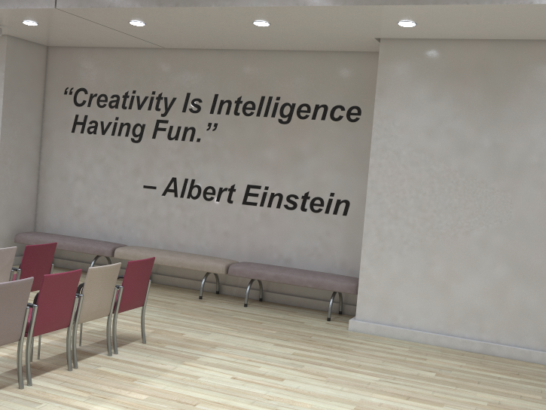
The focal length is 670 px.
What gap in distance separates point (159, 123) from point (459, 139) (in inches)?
182

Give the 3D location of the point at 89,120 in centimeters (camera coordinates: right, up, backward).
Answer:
(-287, 132, -1059)

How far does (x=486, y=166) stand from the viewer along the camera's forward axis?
24.3ft

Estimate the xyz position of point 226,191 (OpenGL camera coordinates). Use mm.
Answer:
(-671, 191, -9670)

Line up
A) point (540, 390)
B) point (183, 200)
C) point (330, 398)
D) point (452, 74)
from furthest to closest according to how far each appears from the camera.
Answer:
1. point (183, 200)
2. point (452, 74)
3. point (540, 390)
4. point (330, 398)

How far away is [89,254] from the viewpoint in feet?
34.9

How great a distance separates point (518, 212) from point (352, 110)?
268 cm

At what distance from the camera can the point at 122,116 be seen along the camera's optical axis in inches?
408

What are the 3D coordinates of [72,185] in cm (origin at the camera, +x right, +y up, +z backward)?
(-318, 32, -1075)

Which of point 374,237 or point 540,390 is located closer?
point 540,390

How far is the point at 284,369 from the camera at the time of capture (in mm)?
6292

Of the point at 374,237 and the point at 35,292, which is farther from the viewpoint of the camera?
the point at 35,292

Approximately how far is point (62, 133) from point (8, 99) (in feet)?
3.09

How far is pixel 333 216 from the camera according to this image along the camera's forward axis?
903 centimetres

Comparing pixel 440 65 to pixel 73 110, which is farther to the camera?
pixel 73 110

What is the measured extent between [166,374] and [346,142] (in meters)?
4.28

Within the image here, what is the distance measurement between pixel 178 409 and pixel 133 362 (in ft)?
4.01

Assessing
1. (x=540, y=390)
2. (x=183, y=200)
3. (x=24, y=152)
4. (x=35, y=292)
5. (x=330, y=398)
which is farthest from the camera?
(x=24, y=152)

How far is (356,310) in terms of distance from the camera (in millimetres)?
8041

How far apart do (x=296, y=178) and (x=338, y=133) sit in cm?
85

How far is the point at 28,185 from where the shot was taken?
10.8 metres

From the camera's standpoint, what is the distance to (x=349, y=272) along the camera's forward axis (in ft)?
29.4

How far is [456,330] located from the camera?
7573 millimetres
